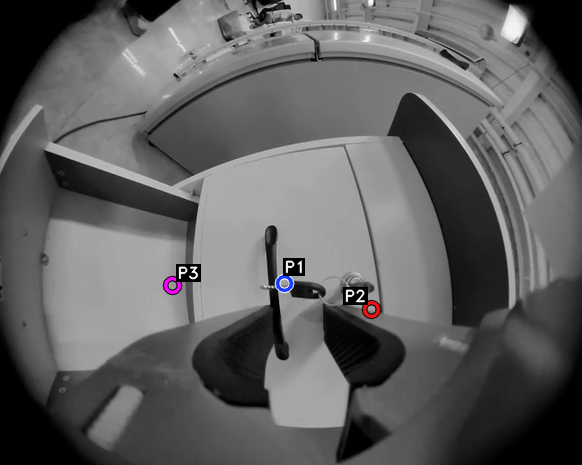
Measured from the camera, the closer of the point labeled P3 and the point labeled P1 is the point labeled P1.
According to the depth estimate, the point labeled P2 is 9.1 cm from the camera.
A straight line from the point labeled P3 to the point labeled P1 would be 25.4 cm long.
